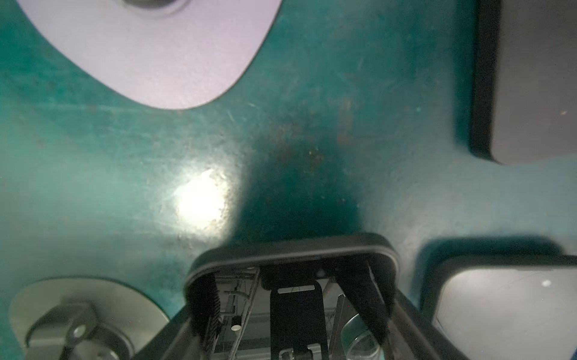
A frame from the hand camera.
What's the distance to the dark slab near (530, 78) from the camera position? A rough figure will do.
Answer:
Somewhere near 0.06 m.
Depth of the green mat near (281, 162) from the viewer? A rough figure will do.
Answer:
It's 0.08 m away.
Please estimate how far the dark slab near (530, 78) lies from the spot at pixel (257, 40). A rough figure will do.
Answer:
About 0.09 m apart.
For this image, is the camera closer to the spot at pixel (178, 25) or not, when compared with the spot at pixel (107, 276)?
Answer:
yes
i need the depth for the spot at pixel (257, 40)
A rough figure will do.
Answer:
About 0.07 m.
